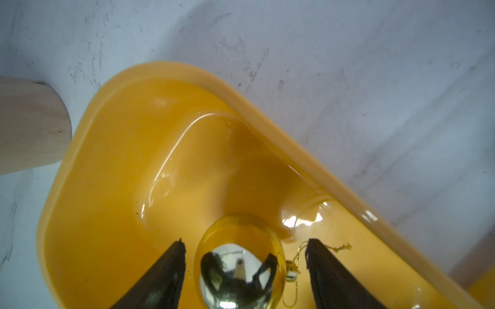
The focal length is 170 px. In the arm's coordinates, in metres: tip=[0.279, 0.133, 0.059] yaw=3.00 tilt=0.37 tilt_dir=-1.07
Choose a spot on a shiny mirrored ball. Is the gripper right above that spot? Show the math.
Shiny mirrored ball: pixel (240, 270)
Spot straight below the gripper: (258, 211)
Error right in the image ≈ -0.003 m
Error up in the image ≈ -0.015 m
Image right, in the arm's axes = (cos(yaw), sin(yaw)) = (cos(3.00), sin(3.00)) = (-0.990, 0.141)
Image up, in the arm's axes = (-sin(yaw), cos(yaw)) = (-0.141, -0.990)
Move = error right × image right + error up × image up = -0.003 × (-0.990, 0.141) + (-0.015) × (-0.141, -0.990) = (0.005, 0.014) m
Goal = tip + move = (0.279, 0.133) + (0.005, 0.014) = (0.284, 0.147) m
Distance to move = √(0.005² + 0.014²) = 0.015 m
Lined up (within 0.02 m)? 0.015 < 0.02, so yes
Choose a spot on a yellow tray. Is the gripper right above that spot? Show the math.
Yellow tray: pixel (107, 160)
Spot straight below the gripper: (258, 211)
Error right in the image ≈ -0.082 m
Error up in the image ≈ 0.044 m
Image right, in the arm's axes = (cos(yaw), sin(yaw)) = (cos(3.00), sin(3.00)) = (-0.990, 0.141)
Image up, in the arm's axes = (-sin(yaw), cos(yaw)) = (-0.141, -0.990)
Move = error right × image right + error up × image up = -0.082 × (-0.990, 0.141) + 0.044 × (-0.141, -0.990) = (0.075, -0.055) m
Goal = tip + move = (0.279, 0.133) + (0.075, -0.055) = (0.354, 0.078) m
Distance to move = √(0.075² + (-0.055)²) = 0.093 m
Lined up (within 0.02 m)? 0.093 ≥ 0.02, so no
